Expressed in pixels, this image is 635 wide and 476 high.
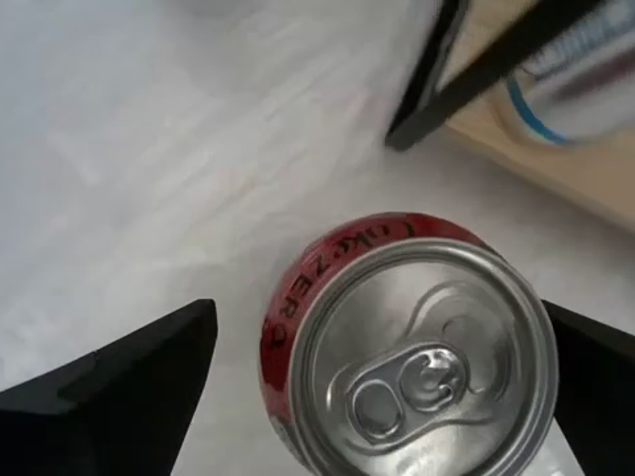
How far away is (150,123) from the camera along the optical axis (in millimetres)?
194

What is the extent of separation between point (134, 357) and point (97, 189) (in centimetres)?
14.1

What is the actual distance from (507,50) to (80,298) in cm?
18.8

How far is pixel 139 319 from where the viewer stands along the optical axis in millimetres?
192

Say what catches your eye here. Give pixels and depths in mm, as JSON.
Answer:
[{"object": "red can", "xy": [413, 351], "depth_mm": 80}]

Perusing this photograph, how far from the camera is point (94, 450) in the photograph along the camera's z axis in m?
0.061

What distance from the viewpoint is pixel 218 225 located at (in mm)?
197

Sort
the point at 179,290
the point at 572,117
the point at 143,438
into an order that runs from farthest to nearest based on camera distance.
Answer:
1. the point at 179,290
2. the point at 572,117
3. the point at 143,438

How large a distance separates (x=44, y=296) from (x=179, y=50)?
4.91 inches

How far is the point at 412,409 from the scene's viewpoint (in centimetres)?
8.0

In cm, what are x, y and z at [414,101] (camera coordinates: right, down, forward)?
(4.7, -6.7, 20.8)

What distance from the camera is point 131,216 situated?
192 millimetres

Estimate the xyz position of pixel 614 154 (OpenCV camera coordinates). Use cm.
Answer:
(12.0, -3.4, 17.0)

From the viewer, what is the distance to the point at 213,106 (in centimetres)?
19.7

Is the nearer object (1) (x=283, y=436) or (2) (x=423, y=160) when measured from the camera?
(1) (x=283, y=436)

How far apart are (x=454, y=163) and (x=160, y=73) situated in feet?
0.475

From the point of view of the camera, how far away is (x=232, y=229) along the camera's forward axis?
19.8cm

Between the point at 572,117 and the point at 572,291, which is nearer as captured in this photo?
the point at 572,117
